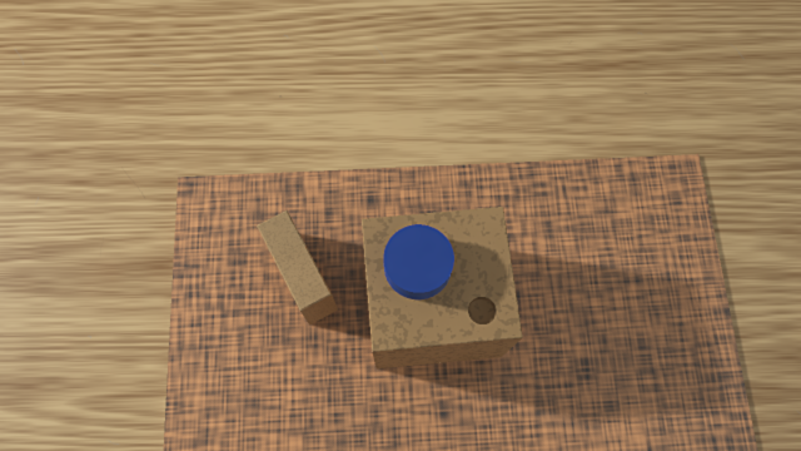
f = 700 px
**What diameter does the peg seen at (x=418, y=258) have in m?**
0.03

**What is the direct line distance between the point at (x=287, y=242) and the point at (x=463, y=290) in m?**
0.10

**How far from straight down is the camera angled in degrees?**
18

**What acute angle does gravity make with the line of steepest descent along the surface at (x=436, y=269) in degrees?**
90

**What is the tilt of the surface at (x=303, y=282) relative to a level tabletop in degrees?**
0

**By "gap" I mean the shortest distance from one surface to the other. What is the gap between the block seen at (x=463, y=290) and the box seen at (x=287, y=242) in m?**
0.02

